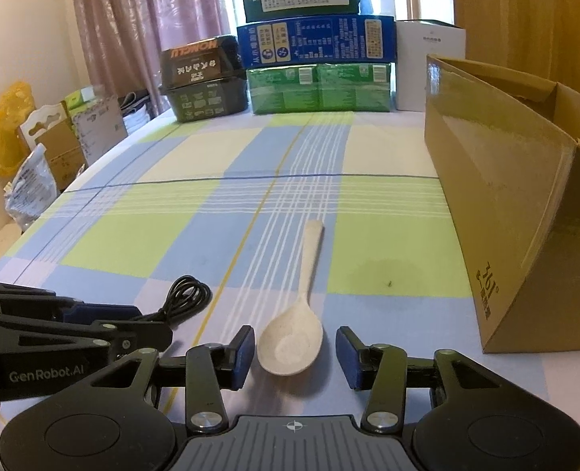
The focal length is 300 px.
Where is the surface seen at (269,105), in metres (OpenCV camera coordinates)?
(-0.039, -0.250, 0.541)

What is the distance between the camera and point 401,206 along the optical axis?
0.887ft

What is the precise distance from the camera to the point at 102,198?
1.254 feet

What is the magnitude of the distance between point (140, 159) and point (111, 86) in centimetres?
161.4

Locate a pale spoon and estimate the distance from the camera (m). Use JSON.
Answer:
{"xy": [295, 337], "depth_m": 0.146}

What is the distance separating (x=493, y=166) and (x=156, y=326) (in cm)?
22.2

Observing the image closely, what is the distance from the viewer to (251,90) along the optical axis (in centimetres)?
52.5

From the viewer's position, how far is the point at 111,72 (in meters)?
1.470

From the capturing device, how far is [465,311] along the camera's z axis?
16.9 centimetres

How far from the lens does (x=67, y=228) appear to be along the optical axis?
1.084 ft

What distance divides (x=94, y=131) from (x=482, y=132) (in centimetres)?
136.4

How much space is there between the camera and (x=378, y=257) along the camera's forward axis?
0.220m

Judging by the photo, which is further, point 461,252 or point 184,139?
point 184,139

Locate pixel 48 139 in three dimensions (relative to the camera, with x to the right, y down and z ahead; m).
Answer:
(-1.031, -0.442, 0.935)

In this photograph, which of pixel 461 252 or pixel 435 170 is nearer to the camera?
pixel 461 252

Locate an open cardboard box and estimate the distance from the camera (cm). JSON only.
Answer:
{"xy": [515, 207], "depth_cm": 11.7}

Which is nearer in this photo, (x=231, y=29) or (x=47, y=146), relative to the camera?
(x=47, y=146)

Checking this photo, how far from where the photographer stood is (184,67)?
1.680 feet

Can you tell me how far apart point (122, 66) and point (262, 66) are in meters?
1.547
